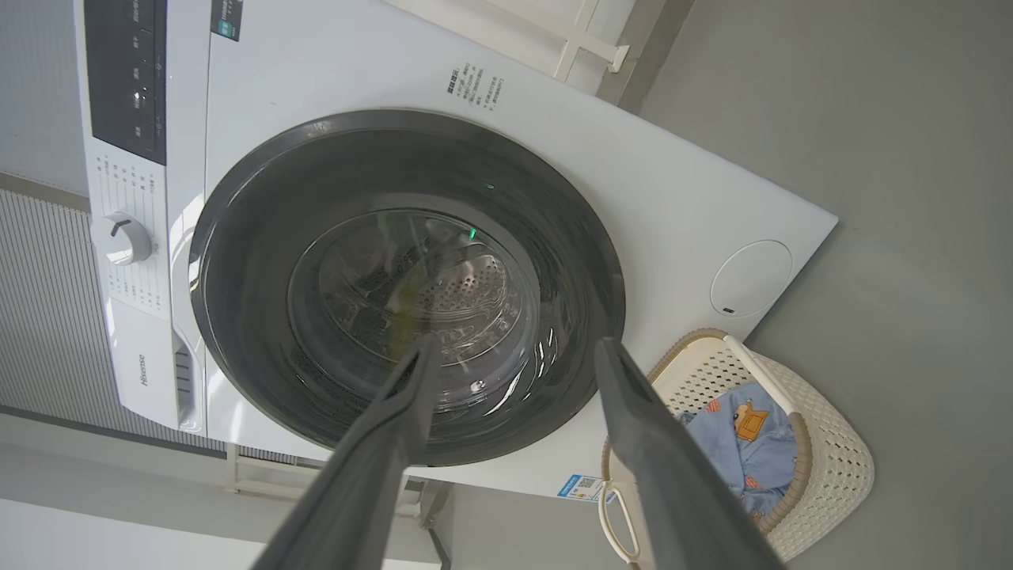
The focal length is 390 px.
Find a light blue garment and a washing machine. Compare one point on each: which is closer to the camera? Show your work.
Light blue garment: pixel (761, 460), depth ≈ 41.0 cm
Washing machine: pixel (364, 188), depth ≈ 37.0 cm
Compare the depths: 37.0 < 41.0
Closer: washing machine
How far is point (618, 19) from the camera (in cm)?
110.7
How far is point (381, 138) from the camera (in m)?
0.332
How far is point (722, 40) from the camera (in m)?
0.811
